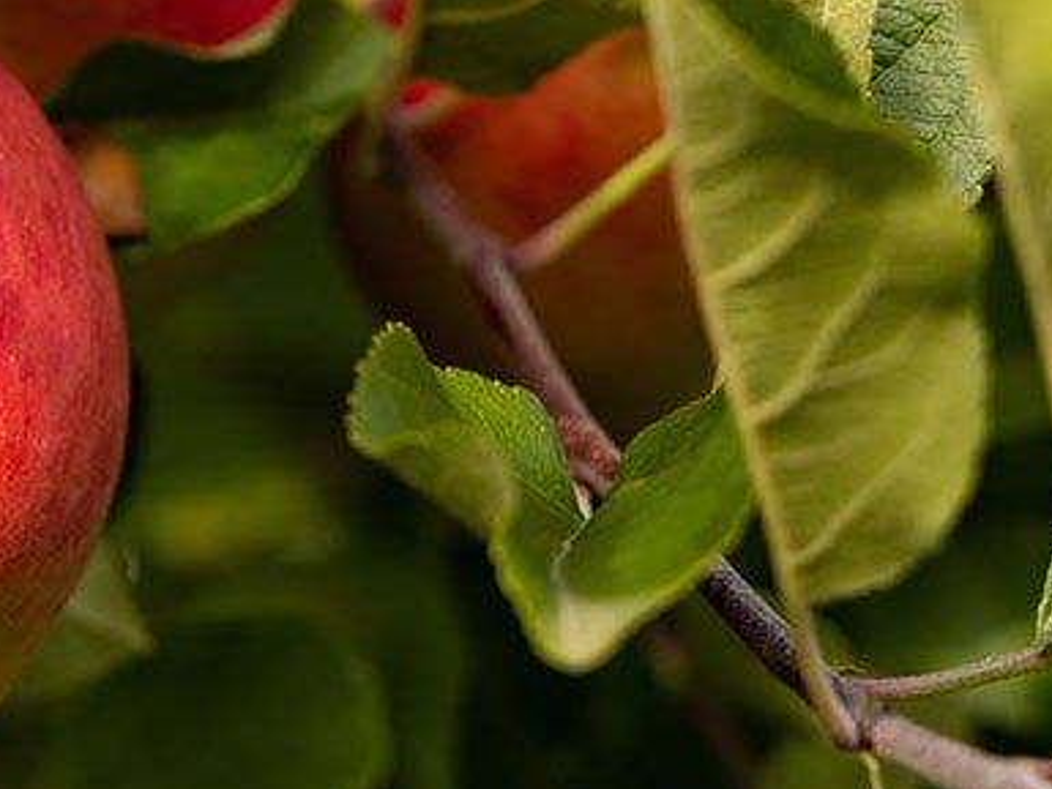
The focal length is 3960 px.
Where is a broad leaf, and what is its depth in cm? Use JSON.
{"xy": [821, 288], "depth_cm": 31.5}
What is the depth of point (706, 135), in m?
0.307
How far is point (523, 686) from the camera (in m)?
0.566
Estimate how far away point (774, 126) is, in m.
0.307
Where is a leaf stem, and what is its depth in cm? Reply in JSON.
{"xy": [591, 208], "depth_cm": 44.1}
